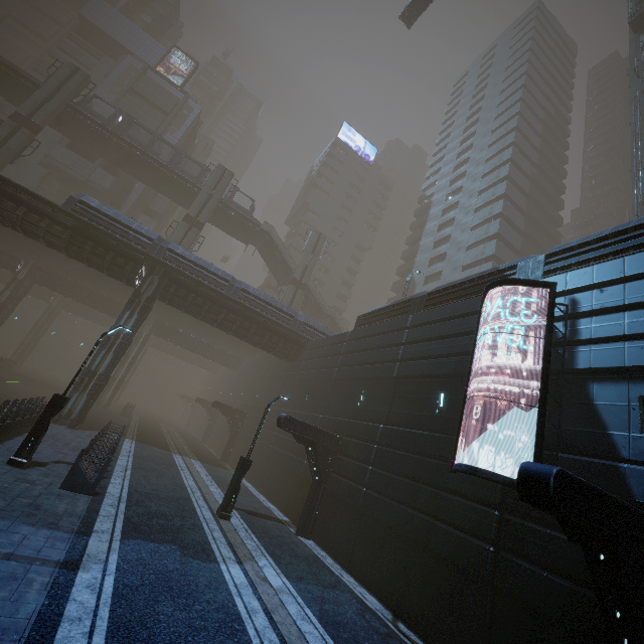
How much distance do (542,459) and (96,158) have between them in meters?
56.0

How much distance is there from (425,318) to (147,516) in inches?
548

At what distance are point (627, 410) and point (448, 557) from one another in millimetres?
6486

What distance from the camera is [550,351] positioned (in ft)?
31.7

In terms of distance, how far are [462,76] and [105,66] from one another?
65.3 m

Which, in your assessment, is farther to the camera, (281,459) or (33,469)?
(281,459)

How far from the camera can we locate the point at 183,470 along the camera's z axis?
2038 cm

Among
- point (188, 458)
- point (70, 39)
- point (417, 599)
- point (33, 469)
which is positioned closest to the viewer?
point (417, 599)

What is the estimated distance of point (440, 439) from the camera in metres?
12.0

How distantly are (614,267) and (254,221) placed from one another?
1494 inches

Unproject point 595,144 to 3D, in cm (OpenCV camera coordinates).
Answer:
(5913, -3844, 6969)

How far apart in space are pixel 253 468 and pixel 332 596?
55.3ft

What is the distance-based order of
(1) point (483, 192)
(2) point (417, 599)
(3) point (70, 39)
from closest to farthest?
(2) point (417, 599)
(1) point (483, 192)
(3) point (70, 39)

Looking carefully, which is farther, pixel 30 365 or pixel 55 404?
pixel 30 365

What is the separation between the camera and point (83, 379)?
20719 mm

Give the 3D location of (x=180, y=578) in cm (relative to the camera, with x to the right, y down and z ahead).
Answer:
(-346, 627, 788)

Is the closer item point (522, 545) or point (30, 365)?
point (522, 545)

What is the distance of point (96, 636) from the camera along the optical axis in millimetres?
5223

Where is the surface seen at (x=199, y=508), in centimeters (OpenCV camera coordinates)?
(-527, 804, 1388)

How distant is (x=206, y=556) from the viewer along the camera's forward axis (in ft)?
31.3

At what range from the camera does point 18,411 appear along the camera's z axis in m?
13.5

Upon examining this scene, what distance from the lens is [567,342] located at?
982cm

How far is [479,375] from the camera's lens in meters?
12.0
